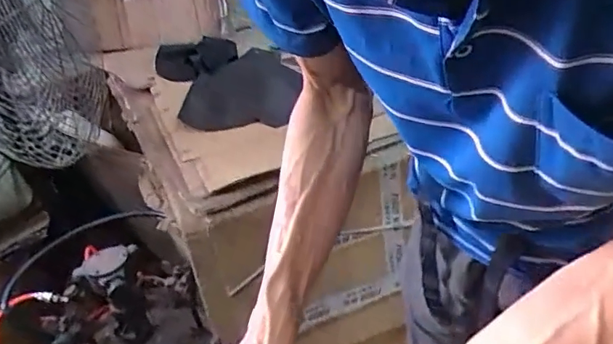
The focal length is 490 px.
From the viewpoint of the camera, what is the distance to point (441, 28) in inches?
11.40

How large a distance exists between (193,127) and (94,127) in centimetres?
36.1

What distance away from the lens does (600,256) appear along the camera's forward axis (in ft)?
1.118

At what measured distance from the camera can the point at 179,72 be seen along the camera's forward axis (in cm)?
122.9

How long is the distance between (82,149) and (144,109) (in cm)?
17.9

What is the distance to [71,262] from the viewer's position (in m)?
1.167

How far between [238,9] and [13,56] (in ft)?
1.915

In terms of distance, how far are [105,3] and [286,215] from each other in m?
1.367

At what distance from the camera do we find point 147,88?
121.4cm

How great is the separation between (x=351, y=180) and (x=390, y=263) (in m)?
0.577

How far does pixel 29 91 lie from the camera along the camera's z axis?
3.308 ft

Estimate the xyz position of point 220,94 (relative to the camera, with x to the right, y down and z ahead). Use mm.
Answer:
(-198, -178, 1133)

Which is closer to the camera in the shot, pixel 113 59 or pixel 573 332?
pixel 573 332

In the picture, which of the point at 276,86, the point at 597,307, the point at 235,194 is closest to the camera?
the point at 597,307

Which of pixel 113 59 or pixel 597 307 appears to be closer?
pixel 597 307

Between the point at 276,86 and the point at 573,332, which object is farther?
the point at 276,86

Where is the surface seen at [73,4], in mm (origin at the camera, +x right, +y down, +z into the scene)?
(-619, -445, 1309)

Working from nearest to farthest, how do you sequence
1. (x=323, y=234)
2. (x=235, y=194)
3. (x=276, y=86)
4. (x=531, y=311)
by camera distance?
(x=531, y=311) < (x=323, y=234) < (x=235, y=194) < (x=276, y=86)

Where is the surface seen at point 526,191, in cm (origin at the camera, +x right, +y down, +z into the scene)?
(15.0, 1.3, 33.5)

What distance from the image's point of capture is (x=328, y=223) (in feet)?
1.502

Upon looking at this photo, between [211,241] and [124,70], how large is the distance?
1.999 ft

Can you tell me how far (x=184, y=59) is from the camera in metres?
1.261

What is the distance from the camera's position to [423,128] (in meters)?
0.384
